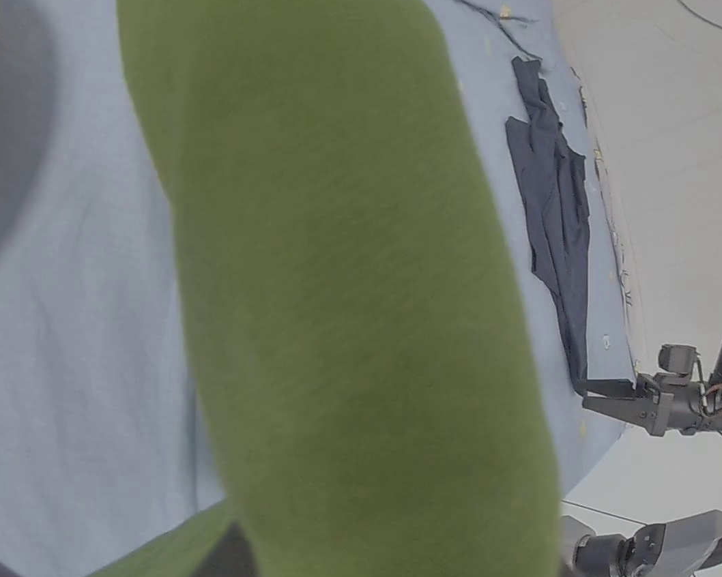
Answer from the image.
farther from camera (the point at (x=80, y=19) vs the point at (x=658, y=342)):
The point at (x=658, y=342).
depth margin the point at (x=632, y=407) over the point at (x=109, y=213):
9.5 cm.
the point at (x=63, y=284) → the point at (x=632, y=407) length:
48.7 cm.
